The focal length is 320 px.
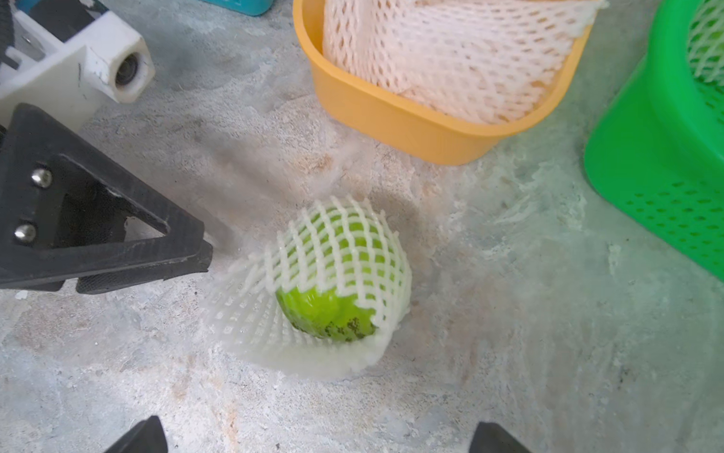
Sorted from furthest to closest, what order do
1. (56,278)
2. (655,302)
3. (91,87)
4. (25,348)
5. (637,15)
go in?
(637,15)
(655,302)
(25,348)
(91,87)
(56,278)

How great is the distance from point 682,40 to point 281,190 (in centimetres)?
22.0

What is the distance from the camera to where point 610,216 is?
0.859 feet

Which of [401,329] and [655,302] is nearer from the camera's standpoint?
[401,329]

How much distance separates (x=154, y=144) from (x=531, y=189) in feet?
0.958

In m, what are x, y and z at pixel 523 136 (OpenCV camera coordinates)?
(0.120, -0.062, 0.271)

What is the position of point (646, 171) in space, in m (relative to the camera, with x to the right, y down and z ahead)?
(0.159, -0.028, 0.211)

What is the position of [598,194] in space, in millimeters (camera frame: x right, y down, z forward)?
(169, -20, 265)

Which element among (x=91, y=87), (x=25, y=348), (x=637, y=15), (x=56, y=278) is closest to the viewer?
(x=56, y=278)

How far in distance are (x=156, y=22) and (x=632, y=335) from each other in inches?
16.80

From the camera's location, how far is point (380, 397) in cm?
21.5

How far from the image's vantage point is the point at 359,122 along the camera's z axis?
232 millimetres

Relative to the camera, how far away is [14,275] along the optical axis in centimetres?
10.9

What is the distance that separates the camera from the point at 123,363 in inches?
7.86

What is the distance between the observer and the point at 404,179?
0.835 feet

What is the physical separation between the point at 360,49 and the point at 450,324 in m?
0.185

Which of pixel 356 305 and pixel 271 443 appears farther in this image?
pixel 271 443

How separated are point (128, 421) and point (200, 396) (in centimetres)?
5.2

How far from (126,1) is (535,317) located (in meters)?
0.404

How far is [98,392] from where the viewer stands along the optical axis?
0.634 feet

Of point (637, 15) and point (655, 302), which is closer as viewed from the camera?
point (655, 302)

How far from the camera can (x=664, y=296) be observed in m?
0.252

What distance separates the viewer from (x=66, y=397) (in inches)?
7.47
